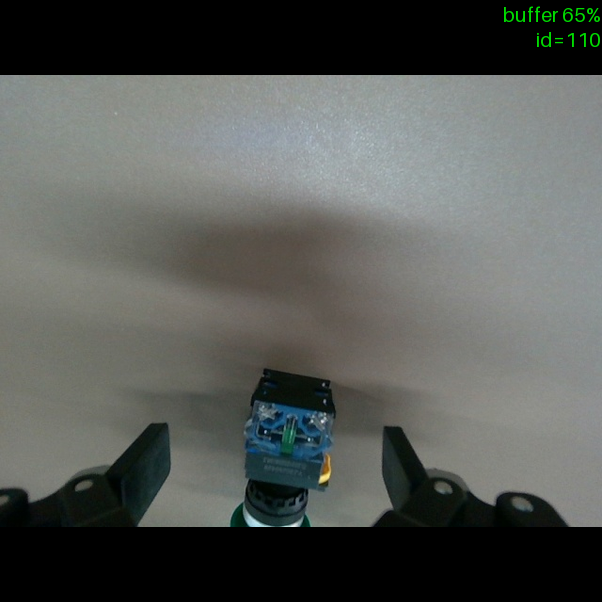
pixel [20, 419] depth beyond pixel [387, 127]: 4 cm.
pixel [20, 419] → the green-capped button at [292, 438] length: 14 cm.
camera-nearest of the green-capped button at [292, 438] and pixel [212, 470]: The green-capped button at [292, 438].
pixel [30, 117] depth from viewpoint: 14 cm.
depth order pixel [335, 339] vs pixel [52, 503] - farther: Pixel [335, 339].
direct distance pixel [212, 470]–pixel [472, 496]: 13 cm.
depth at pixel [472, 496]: 11 cm.
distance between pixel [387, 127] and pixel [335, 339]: 9 cm.
